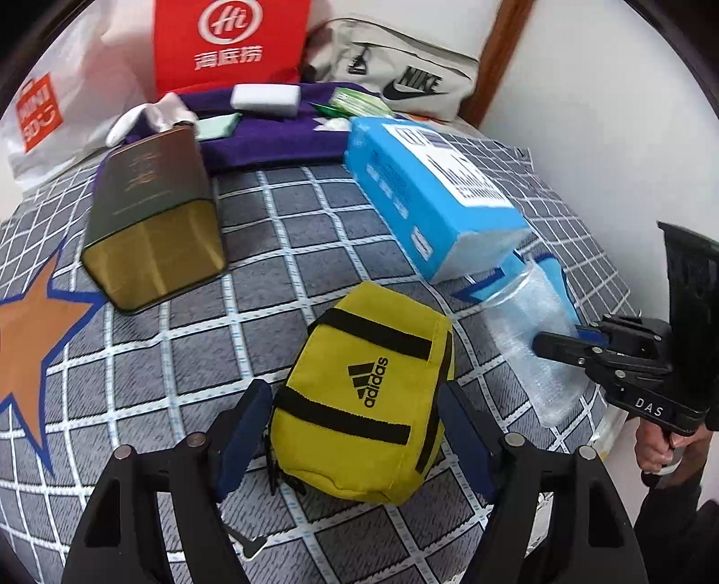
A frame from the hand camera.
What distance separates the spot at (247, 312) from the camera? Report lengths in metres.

0.149 metres

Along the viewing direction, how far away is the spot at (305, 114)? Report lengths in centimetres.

30.3 centimetres

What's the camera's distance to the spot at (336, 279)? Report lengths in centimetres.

17.4 centimetres

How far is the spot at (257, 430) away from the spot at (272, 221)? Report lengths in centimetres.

15.0 centimetres

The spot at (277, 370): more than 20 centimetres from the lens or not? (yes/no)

no

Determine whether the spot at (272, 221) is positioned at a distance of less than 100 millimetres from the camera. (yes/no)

no

